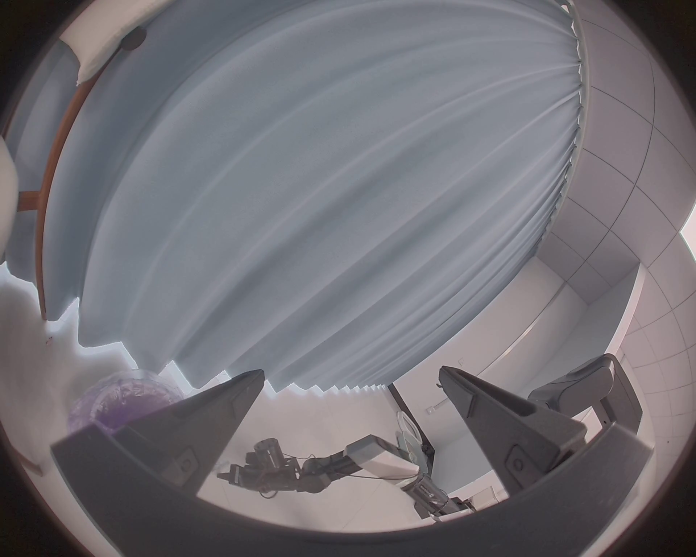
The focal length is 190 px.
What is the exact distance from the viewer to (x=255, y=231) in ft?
0.90

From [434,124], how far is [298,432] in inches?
48.53

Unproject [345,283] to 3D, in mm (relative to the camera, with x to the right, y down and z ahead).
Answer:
(-8, 12, 574)

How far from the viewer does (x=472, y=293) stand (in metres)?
1.18

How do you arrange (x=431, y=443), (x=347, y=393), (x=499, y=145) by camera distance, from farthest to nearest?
(x=431, y=443) → (x=347, y=393) → (x=499, y=145)

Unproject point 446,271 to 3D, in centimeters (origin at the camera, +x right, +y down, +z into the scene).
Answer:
(39.6, -3.2, 70.6)

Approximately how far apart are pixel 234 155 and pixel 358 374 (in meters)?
1.30

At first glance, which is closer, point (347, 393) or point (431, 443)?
point (347, 393)

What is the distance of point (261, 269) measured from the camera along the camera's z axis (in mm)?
418

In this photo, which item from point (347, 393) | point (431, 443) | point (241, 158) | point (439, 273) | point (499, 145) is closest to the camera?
point (241, 158)

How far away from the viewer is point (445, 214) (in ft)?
1.69

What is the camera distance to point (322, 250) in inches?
15.64

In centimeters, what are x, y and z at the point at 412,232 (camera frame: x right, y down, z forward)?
(18.9, -13.9, 52.5)

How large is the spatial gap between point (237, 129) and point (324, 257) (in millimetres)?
284

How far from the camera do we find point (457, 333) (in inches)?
84.05

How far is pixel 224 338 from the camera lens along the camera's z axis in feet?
1.45

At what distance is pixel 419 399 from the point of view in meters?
2.07

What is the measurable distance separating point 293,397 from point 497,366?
2320mm

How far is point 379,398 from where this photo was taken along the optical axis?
181.5 centimetres

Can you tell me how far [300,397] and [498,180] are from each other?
1329mm

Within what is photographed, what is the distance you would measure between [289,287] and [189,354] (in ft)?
1.39

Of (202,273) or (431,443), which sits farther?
(431,443)

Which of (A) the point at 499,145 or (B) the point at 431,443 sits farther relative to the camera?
(B) the point at 431,443
